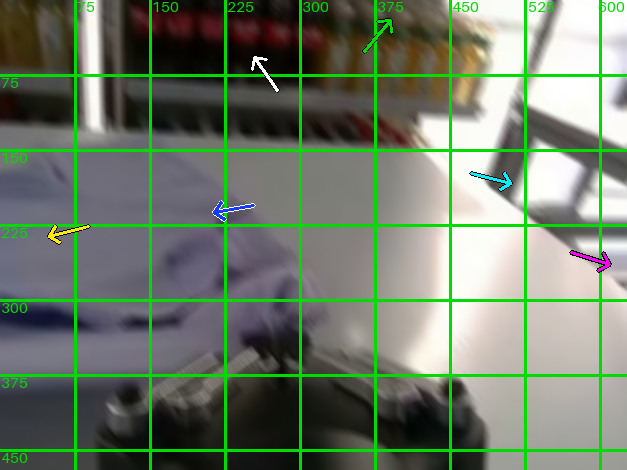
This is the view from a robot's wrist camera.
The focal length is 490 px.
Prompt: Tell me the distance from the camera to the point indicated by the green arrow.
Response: 112.6 cm

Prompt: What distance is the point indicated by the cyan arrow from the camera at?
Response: 120.4 cm

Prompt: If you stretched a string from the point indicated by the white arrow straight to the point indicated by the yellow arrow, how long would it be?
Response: 85.3 cm

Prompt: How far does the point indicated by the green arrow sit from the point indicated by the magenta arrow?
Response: 176.0 cm

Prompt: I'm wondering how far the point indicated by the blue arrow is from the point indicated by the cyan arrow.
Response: 98.3 cm

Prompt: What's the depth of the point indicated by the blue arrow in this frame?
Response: 39.3 cm

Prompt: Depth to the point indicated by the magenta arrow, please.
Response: 230.9 cm

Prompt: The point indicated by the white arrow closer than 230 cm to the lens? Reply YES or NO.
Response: YES

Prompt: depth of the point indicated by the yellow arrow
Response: 33.2 cm

